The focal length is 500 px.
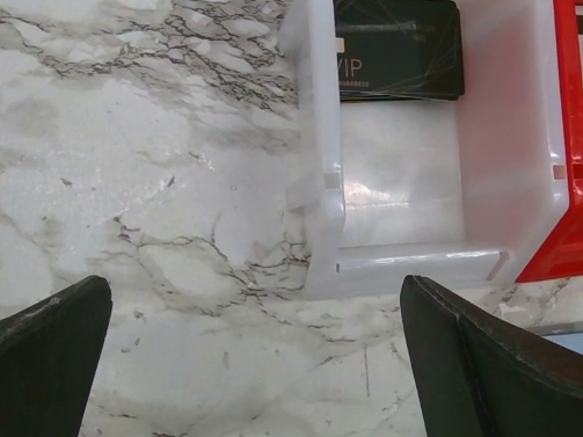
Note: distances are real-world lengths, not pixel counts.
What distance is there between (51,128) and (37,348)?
0.654ft

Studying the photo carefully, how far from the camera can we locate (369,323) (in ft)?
0.973

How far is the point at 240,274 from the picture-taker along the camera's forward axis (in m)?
0.284

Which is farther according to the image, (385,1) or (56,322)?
(385,1)

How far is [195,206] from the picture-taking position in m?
0.281

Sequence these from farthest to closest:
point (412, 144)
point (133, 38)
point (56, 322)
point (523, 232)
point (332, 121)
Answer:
point (412, 144) → point (133, 38) → point (523, 232) → point (332, 121) → point (56, 322)

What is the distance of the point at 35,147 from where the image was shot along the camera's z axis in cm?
26.6

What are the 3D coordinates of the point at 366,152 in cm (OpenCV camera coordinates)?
(4.5, -3.9, 30.1)

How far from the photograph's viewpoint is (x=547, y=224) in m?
0.245

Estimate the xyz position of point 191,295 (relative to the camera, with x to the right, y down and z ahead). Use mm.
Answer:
(-56, 43, 278)

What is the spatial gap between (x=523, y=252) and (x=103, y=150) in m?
0.229

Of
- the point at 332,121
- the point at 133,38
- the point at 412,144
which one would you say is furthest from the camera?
the point at 412,144

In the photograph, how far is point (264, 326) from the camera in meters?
0.284

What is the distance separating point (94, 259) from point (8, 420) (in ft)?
0.615

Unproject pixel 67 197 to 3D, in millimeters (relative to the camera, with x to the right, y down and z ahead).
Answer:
(-121, -11, 268)

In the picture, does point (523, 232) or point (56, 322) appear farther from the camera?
point (523, 232)

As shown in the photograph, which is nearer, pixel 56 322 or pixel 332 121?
pixel 56 322

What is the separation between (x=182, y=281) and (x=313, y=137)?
11.2cm

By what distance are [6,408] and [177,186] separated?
7.80 inches

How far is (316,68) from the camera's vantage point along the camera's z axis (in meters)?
0.220

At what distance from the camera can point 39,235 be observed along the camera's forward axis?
26.4 centimetres

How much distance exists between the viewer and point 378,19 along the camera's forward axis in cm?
28.8

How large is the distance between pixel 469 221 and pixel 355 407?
12.9 cm
